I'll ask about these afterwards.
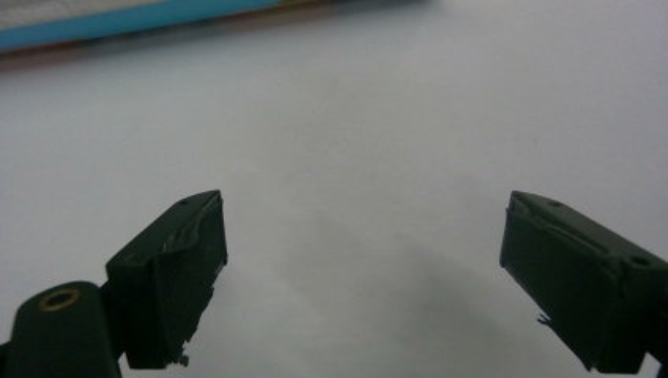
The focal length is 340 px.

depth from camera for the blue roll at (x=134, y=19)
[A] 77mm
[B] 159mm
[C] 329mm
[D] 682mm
[B]
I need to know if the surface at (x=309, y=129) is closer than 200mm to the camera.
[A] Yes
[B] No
[A]
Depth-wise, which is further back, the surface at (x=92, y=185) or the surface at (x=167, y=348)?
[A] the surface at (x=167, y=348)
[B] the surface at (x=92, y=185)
[B]
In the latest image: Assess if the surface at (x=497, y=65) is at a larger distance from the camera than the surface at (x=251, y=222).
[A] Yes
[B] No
[A]
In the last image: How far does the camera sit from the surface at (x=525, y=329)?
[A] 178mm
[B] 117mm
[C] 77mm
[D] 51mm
[B]
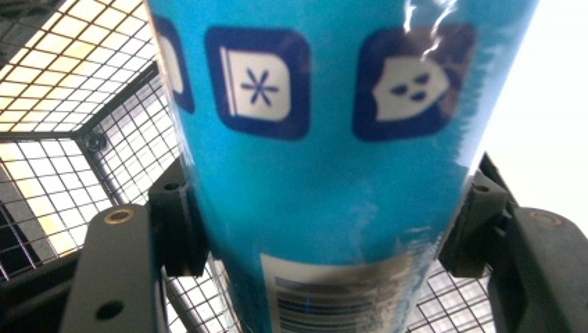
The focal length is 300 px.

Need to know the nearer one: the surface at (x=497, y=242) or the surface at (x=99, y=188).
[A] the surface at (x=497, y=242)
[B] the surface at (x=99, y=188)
[A]
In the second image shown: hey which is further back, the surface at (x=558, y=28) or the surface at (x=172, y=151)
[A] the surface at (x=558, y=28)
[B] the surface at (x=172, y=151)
[B]
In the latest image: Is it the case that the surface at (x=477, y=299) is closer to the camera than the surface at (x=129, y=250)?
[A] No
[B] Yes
[A]
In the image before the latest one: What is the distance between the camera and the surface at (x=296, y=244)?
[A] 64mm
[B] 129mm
[B]
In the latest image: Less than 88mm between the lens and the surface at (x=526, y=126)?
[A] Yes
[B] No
[B]
